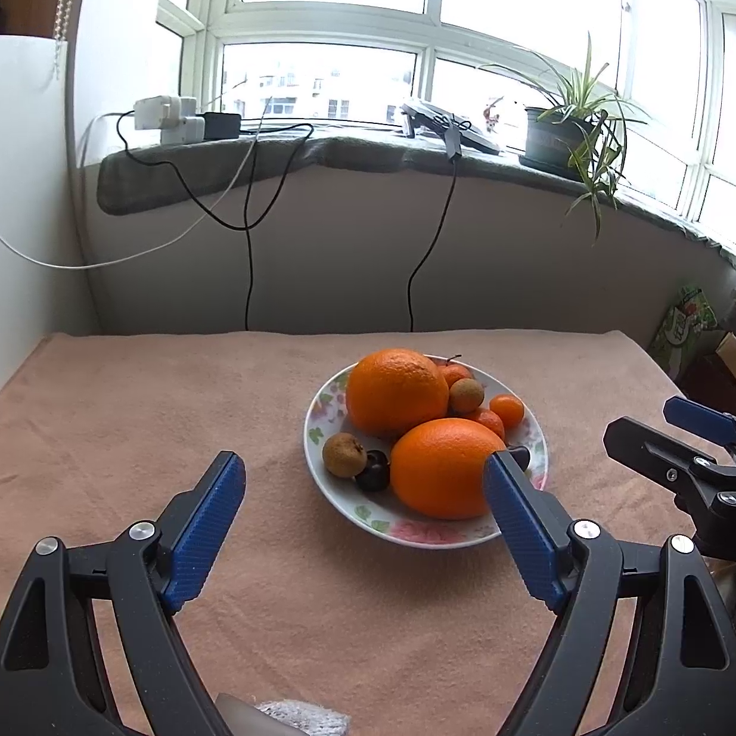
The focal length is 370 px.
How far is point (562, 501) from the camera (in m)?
0.239
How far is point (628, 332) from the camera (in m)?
0.685
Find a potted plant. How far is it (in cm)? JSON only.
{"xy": [574, 140], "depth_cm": 42.1}
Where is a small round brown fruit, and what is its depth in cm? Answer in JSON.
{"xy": [342, 455], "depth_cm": 21.3}
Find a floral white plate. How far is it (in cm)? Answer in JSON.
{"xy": [379, 514], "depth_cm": 20.8}
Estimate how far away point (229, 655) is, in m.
0.138
